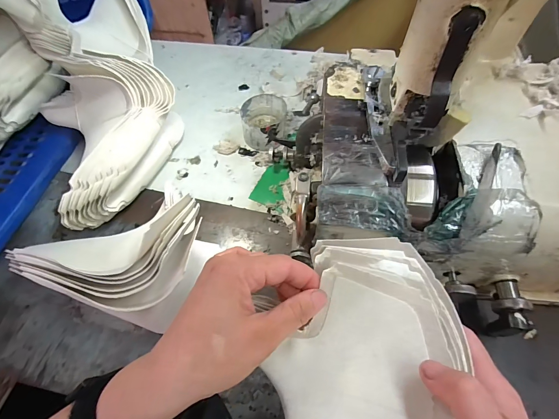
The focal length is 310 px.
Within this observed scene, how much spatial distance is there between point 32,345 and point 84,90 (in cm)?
31.6

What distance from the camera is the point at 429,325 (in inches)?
8.27

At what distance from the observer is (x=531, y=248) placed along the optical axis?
28.0cm

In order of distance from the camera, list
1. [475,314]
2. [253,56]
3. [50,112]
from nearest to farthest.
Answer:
[475,314] < [50,112] < [253,56]

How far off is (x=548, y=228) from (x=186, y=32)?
1.648m

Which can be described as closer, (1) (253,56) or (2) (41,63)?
(2) (41,63)

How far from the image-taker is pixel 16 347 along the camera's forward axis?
13.66 inches

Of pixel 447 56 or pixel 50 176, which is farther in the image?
pixel 50 176

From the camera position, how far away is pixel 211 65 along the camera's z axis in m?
0.596

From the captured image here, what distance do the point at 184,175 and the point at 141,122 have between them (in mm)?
99

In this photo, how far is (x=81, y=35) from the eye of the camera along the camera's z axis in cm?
44.5

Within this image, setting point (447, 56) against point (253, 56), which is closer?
point (447, 56)

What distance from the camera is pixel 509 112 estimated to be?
329 mm

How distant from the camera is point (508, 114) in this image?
32.6 centimetres

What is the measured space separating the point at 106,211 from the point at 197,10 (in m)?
1.364

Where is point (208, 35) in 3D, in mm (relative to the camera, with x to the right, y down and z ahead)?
(-342, -834, 1494)

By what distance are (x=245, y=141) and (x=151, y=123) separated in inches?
5.69

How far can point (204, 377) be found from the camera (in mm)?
172

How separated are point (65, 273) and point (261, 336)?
217mm

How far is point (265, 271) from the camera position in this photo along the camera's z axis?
20.3cm

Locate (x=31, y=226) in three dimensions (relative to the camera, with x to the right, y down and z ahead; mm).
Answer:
(-333, 22, 419)

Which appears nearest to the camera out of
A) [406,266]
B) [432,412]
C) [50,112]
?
[432,412]

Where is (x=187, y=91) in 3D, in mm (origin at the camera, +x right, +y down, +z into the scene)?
(-166, -212, 562)
